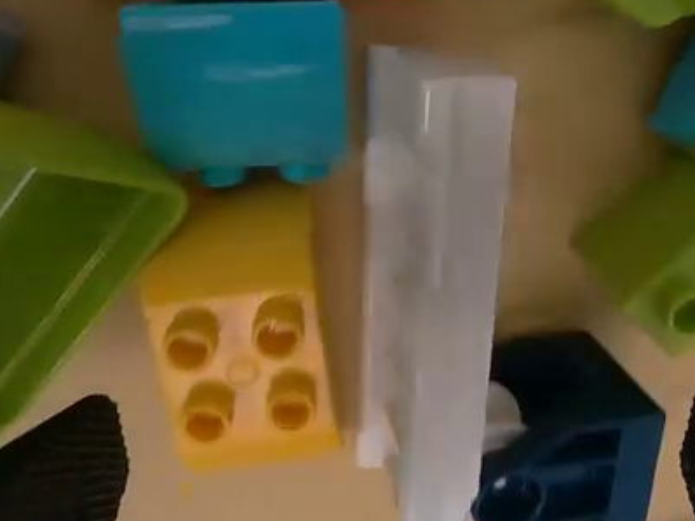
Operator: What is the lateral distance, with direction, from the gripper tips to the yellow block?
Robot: Roughly 31 millimeters left.
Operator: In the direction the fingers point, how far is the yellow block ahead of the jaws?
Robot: 29 millimeters along the approach axis.
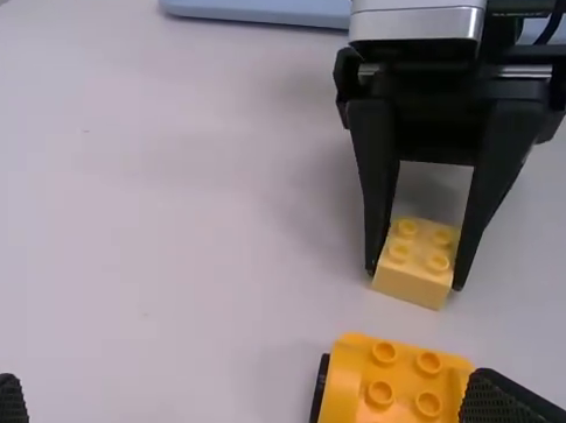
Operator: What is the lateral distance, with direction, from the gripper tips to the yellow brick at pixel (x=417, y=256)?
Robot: Roughly 78 millimeters right.
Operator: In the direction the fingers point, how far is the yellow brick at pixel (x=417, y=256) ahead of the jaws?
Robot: 109 millimeters along the approach axis.
